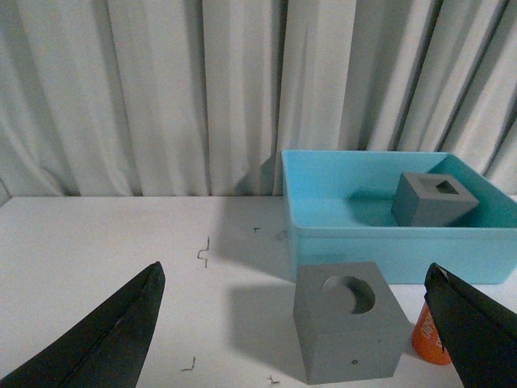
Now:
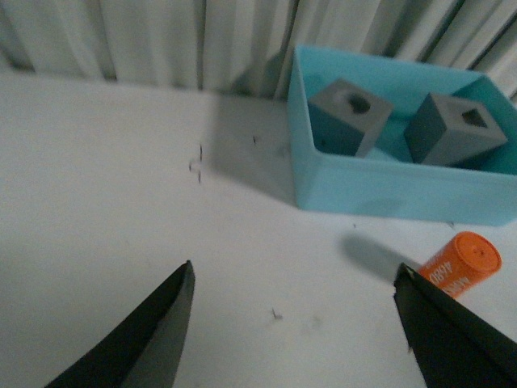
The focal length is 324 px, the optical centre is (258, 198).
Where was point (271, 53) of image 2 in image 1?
[264, 160]
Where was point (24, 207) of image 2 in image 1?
[59, 297]
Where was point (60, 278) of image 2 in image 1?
hidden
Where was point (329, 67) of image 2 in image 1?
[313, 164]
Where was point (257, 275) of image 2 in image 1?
[256, 343]
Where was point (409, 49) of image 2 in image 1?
[378, 142]
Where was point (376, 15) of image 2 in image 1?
[342, 121]
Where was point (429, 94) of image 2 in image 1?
[402, 174]
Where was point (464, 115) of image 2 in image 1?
[437, 186]
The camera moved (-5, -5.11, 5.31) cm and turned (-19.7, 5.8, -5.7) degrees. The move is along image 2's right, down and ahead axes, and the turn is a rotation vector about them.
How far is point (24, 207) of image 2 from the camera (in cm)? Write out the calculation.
Match in image 1: (59, 297)
Lens distortion: small
Corrected for the turn = (59, 297) rotated by (19.7, -5.8, 5.7) degrees = (15, 163)
Shift in y = 163 - 207 = -44 px
Pixels from centre = 163 - 198 = -35 px
Depth = (focal length * move down - pixels from centre * move ahead) / shift = (324 * (-5.11) - (-35) * 5.31) / (-44) = (-1655.64 - (-185.85)) / (-44) = -1469.79 / (-44) = 33.4 cm
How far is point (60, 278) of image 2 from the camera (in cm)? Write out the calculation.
Match in image 1: hidden, so can't triangulate
Depth by eye ≈ 30.5 cm
